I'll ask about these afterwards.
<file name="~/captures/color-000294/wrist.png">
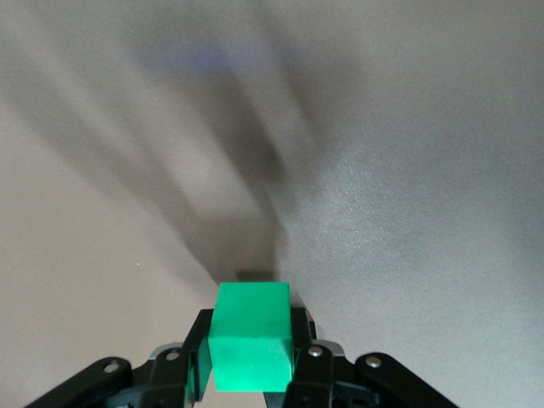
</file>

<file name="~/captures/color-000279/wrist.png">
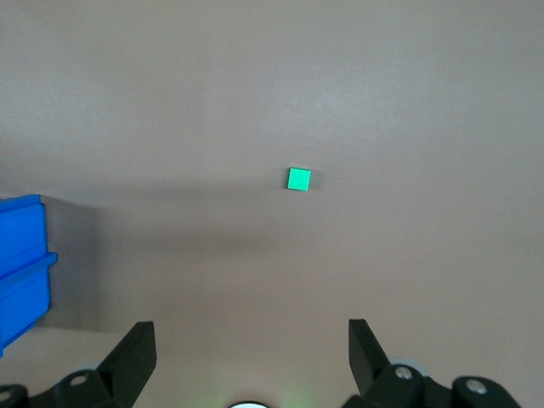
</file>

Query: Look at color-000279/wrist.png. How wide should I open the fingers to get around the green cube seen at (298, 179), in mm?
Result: approx. 37 mm
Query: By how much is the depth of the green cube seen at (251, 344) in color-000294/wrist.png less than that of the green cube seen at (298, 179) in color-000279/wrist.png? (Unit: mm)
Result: 438 mm
